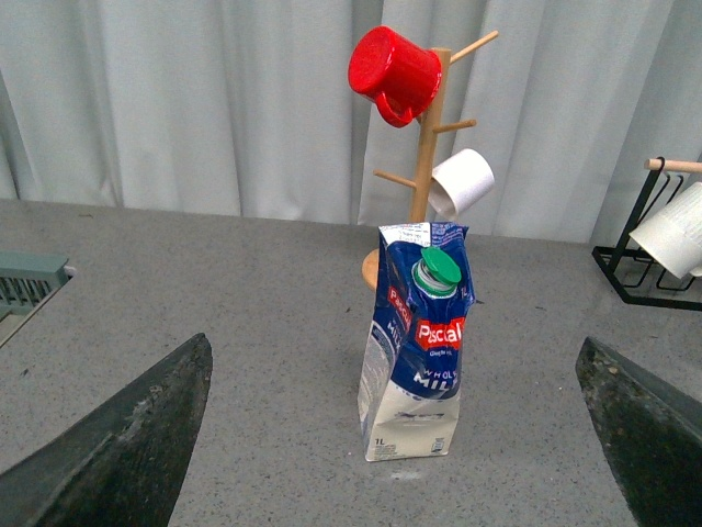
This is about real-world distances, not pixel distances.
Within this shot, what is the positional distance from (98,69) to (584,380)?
757 millimetres

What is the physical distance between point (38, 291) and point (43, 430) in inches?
11.09

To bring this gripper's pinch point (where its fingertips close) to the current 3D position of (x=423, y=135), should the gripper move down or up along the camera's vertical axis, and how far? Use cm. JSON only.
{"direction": "up", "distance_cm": 17.3}

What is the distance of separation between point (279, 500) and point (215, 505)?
4.9 centimetres

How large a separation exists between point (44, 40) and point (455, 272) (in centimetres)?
68.2

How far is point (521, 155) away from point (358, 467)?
20.39 inches

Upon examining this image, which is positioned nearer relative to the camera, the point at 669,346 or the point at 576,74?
the point at 669,346

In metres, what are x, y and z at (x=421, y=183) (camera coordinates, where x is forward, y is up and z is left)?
(0.532, 0.105, -0.086)

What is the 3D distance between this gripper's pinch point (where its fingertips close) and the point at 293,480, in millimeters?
309

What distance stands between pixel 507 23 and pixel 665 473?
603 millimetres

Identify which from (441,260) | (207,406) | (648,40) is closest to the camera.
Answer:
(441,260)

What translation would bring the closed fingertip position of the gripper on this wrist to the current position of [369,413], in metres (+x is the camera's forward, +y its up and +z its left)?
(0.282, -0.107, -0.006)

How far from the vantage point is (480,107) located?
60.5cm

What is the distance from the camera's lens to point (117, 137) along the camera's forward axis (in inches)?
26.97

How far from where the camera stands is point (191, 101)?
64.2 cm

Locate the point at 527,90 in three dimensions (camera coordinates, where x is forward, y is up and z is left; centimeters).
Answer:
(61.0, 25.2, -24.7)

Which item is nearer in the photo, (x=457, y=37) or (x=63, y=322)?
(x=63, y=322)

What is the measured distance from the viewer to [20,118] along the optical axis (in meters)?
0.67

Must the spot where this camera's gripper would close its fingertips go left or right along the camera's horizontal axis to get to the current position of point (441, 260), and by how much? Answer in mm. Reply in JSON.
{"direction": "right", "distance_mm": 50}

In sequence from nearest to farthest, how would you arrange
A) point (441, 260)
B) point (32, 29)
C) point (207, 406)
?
point (441, 260), point (207, 406), point (32, 29)

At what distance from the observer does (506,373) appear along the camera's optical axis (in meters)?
0.48

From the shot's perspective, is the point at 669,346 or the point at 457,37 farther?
the point at 457,37

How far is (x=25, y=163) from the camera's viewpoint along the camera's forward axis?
72.6 cm

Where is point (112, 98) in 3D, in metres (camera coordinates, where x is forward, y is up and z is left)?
(0.649, 0.257, 0.356)

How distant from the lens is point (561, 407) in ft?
1.46

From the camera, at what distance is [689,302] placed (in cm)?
59.9

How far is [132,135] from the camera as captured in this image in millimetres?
680
